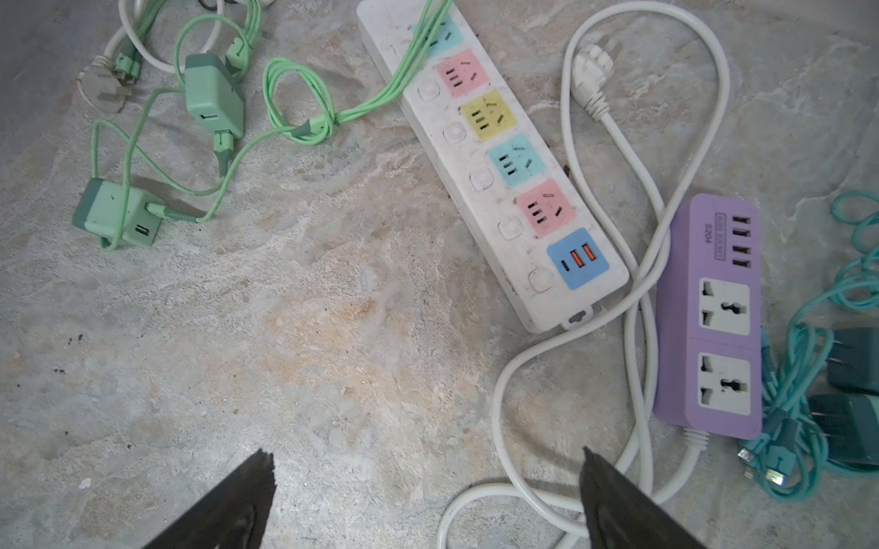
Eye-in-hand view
(1) Farther from the gripper's fingertips: the white plug at (593, 71) or the white power strip at (490, 157)?
Solution: white plug
(2) From the purple power strip at (708, 323) to the white power strip at (490, 157): what is the 3D move in camera-relative left/right, up/down and forward/back? Give it in m.
Solution: left 0.148, then up 0.119, then forward 0.024
